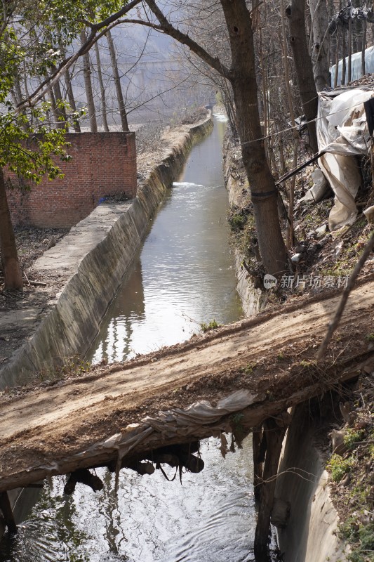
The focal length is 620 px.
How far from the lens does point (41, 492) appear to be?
743cm

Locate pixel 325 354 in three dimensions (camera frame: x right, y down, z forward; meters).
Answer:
(1.24, 0.66, 5.62)

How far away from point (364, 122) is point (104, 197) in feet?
38.3

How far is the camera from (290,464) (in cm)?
596

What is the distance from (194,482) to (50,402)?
2201mm

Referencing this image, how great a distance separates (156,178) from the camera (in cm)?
2450

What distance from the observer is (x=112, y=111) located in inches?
819

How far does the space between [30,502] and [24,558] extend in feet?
3.43

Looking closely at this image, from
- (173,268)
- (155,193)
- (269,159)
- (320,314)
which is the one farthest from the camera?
(155,193)

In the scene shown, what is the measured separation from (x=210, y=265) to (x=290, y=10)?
6.32 meters

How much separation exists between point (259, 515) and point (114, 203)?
14.7 m

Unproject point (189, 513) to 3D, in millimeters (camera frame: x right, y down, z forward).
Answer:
(30, 2500, 6715)

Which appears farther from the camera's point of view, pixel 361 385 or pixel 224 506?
pixel 224 506

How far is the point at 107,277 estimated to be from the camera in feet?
46.4

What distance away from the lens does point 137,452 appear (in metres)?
5.34

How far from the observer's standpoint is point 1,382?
24.6 ft

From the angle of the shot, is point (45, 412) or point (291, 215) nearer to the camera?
point (45, 412)

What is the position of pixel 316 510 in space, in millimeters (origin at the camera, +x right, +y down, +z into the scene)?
(992, 1751, 4773)

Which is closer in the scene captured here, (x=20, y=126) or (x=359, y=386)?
(x=359, y=386)

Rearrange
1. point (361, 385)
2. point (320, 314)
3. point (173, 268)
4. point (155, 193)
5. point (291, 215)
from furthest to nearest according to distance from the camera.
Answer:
point (155, 193), point (173, 268), point (291, 215), point (320, 314), point (361, 385)

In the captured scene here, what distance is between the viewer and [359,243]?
863cm

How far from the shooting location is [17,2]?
983 centimetres

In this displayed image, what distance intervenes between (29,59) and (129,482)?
783cm
